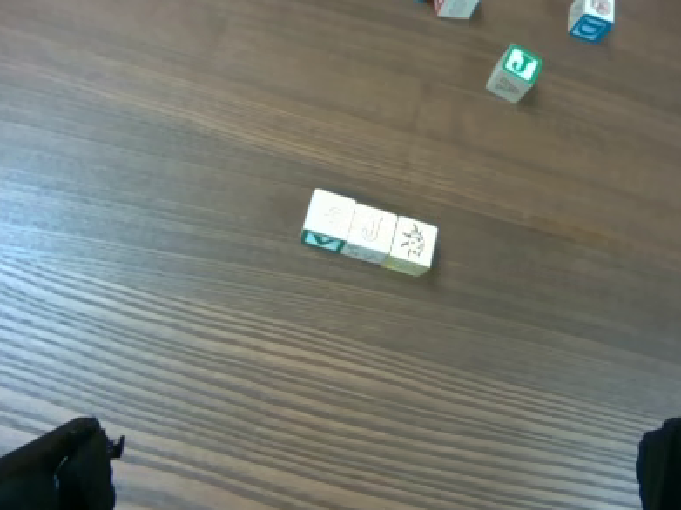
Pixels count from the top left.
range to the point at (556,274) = 0.43 meters
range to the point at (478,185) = 0.44 meters
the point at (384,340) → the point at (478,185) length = 0.15 meters
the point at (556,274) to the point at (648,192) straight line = 0.13 meters
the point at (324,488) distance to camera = 0.36 meters
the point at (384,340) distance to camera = 0.39 meters
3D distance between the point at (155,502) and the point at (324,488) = 0.10 meters
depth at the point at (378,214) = 0.39 meters
